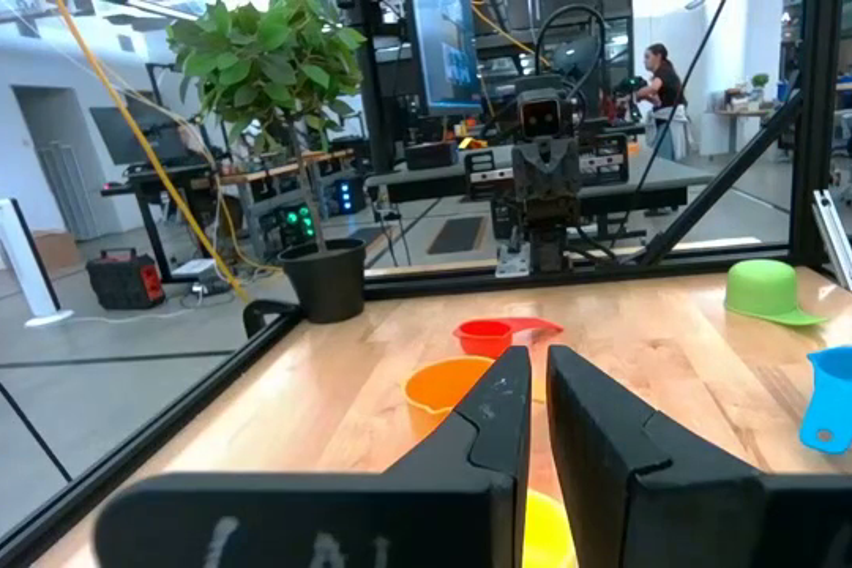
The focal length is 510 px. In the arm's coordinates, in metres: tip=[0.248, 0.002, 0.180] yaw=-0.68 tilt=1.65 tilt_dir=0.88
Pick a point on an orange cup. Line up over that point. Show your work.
Orange cup: pixel (436, 387)
Spot straight below the gripper: below the picture
Gap right in the picture ≈ -0.075 m
Gap up in the picture ≈ 0.283 m
Picture right, in the arm's axes = (cos(yaw), sin(yaw)) = (cos(-0.68), sin(-0.68)) = (0.778, -0.629)
Picture up, in the arm's axes = (-sin(yaw), cos(yaw)) = (0.629, 0.778)
Move = gap right × picture right + gap up × picture up = -0.075 × (0.778, -0.629) + 0.283 × (0.629, 0.778) = (0.120, 0.267) m
Target = tip + move = (0.248, 0.002) + (0.120, 0.267) = (0.368, 0.269) m
Length of the move = √(0.120² + 0.267²) = 0.293 m
Lined up before moving (within 0.02 m)? 0.293 ≥ 0.02, so no
